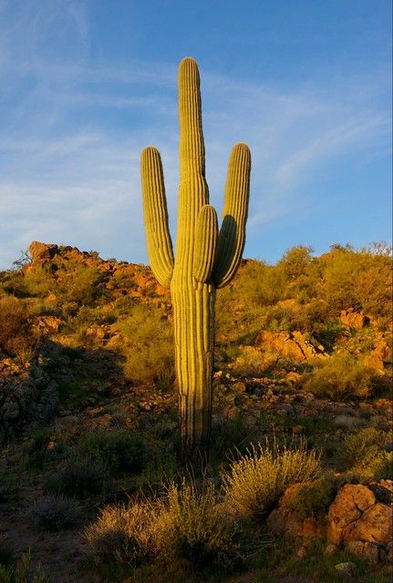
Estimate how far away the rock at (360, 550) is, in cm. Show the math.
Endpoints: (348, 543), (379, 555)
Actual size ≈ 27.8 cm
Apparent size = √((379 - 348)² + (555 - 543)²) = 33 px
Focal length ≈ 530 px
Distance from the camera = focal length · actual size / apparent size = 530 · 27.8 / 33 = 446.5 cm
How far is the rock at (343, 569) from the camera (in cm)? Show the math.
Endpoints: (334, 568), (355, 568)
Actual size ≈ 16.6 cm
Apparent size = 355 - 334 = 21 px
Distance from the camera = focal length · actual size / apparent size = 530 · 16.6 / 21 = 419.0 cm
